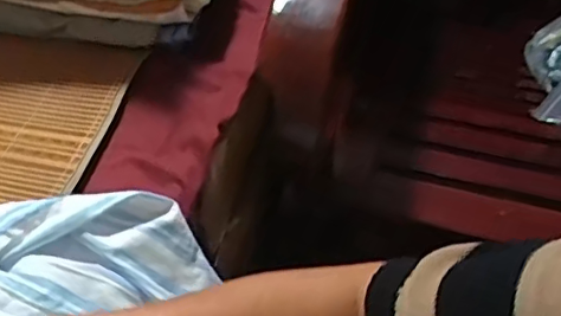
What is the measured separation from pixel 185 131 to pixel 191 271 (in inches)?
5.59

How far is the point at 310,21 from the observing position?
0.629 metres

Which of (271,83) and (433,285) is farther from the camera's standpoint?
(271,83)

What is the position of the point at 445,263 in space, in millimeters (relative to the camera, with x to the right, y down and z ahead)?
(91, 58, 375)

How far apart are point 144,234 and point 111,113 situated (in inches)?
5.76

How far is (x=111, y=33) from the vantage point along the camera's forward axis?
728 millimetres

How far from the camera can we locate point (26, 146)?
2.047 feet

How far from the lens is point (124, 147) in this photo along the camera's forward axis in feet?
2.074

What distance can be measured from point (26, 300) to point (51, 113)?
22.0 centimetres

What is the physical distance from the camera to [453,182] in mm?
775

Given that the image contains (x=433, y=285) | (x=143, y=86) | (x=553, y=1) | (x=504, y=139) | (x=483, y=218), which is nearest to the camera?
(x=433, y=285)

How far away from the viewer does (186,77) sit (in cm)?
69.1

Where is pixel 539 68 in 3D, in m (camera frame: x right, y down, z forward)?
(0.351, -0.123, 0.922)

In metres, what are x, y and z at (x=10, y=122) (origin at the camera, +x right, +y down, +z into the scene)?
(-0.271, -0.036, 0.649)

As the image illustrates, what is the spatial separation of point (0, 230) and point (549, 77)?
0.715 m

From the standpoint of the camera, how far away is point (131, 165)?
627mm

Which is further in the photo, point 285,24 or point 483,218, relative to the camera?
point 483,218

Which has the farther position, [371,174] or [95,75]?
[371,174]

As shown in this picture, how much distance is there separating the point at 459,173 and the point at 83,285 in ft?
1.495

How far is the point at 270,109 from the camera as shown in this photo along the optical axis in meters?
0.669

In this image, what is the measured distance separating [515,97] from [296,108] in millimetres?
374

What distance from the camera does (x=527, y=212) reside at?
746 mm

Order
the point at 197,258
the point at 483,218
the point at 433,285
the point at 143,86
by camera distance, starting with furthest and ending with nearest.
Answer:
1. the point at 483,218
2. the point at 143,86
3. the point at 197,258
4. the point at 433,285
